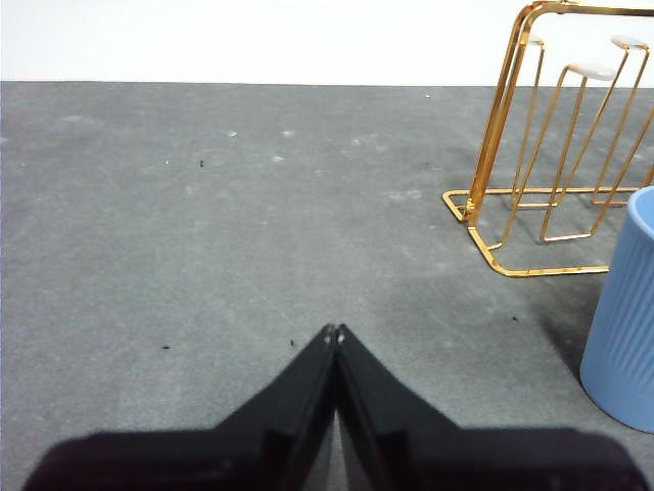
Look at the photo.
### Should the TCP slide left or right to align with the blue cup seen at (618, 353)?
From what I can see, right.

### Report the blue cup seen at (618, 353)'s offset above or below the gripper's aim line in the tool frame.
Move the gripper 6.0 centimetres down.

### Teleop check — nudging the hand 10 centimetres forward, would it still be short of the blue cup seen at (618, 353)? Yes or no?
no

